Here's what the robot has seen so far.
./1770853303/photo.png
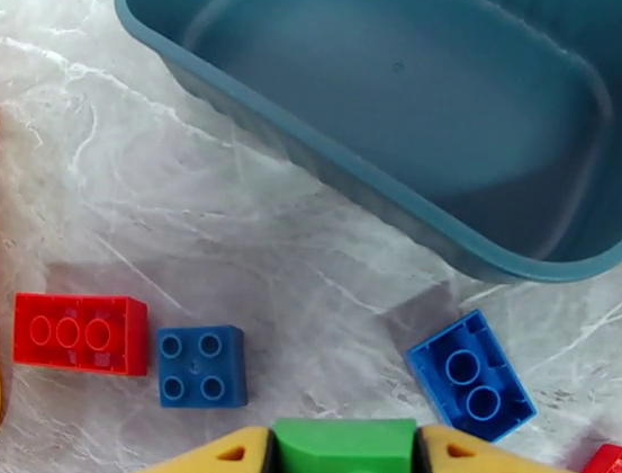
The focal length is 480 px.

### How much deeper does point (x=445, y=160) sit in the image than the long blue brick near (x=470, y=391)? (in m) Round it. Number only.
0.04

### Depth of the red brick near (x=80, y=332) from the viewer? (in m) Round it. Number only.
0.18

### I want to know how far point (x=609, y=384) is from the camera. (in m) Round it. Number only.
0.17

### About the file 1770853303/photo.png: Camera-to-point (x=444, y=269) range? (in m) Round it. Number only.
0.19

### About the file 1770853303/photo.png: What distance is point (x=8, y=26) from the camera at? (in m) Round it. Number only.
0.27

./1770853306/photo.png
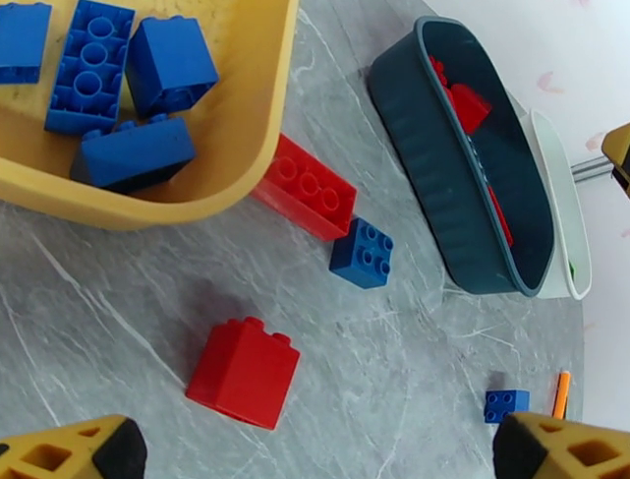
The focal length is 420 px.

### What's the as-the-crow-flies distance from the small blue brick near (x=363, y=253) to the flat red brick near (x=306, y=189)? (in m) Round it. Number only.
0.05

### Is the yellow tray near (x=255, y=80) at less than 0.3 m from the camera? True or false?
True

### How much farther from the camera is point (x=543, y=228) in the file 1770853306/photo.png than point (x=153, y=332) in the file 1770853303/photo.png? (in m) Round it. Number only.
0.19

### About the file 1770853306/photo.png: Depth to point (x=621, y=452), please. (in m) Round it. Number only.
0.06

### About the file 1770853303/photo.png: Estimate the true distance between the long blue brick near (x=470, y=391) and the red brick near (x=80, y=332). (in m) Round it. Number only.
0.16

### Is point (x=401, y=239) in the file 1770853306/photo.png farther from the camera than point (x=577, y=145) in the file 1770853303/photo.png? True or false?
True

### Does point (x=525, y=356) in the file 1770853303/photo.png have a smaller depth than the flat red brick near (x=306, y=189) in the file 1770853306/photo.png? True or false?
True

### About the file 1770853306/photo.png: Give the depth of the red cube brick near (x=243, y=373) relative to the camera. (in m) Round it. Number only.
0.16

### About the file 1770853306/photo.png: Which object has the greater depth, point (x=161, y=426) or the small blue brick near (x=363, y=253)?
small blue brick near (x=363, y=253)

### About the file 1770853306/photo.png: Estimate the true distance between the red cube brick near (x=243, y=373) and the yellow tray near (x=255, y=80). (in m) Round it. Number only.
0.13

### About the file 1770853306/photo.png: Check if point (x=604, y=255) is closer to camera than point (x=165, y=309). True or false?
False

